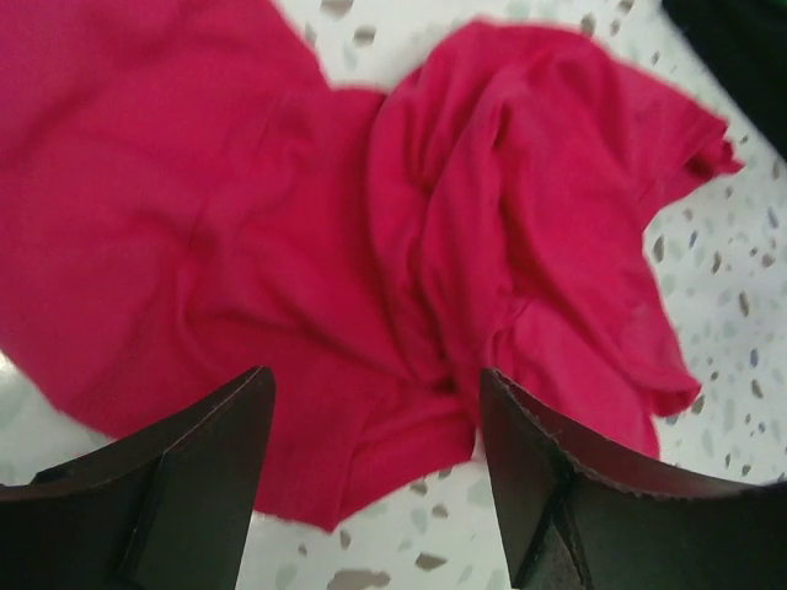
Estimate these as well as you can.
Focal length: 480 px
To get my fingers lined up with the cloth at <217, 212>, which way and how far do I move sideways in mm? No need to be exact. left by 67 mm
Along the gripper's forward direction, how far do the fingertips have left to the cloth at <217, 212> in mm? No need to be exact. approx. 76 mm
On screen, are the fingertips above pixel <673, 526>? yes
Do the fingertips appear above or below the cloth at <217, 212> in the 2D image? below
